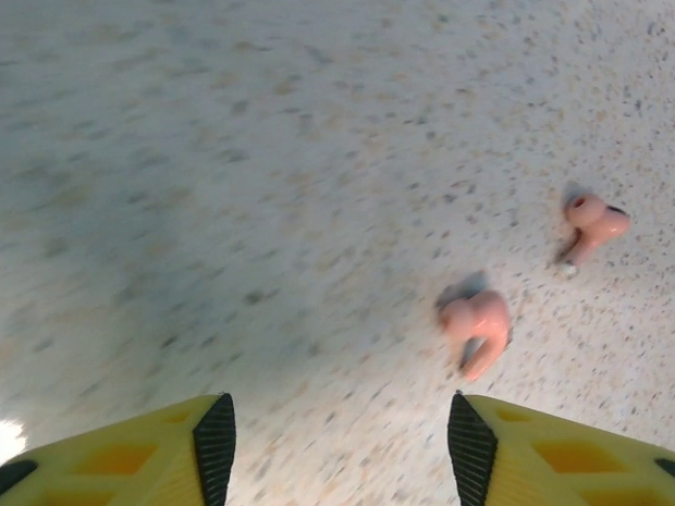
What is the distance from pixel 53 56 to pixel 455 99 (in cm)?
10.8

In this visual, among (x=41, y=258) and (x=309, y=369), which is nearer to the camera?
(x=41, y=258)

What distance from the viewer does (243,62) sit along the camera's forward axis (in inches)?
4.11

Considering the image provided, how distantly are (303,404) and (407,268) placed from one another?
5.2 centimetres

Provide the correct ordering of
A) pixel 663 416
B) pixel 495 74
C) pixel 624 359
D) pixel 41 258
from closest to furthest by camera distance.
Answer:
pixel 41 258 → pixel 495 74 → pixel 624 359 → pixel 663 416

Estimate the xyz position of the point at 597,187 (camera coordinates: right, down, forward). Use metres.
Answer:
(0.106, -0.027, 0.174)

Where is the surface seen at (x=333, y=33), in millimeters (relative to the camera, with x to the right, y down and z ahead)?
(-1, -59, 114)

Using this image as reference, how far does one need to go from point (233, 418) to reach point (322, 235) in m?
0.05

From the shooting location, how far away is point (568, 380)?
7.08 inches

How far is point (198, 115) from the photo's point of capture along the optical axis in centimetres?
10.1

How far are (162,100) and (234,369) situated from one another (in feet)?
0.22

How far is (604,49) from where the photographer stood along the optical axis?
167 mm

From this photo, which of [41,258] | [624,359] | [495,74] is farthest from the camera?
[624,359]

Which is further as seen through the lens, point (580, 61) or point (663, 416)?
point (663, 416)

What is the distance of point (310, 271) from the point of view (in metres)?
0.12

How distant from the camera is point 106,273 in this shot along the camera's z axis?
3.74 inches

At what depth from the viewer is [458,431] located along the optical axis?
0.09 m

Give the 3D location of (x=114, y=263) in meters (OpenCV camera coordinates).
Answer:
(-0.050, 0.002, 0.096)

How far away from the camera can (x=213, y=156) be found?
0.340 ft

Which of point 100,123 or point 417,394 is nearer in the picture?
point 100,123

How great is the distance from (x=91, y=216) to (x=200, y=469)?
0.191 feet

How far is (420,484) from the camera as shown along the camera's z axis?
147mm

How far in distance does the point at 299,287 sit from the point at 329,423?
4.3cm
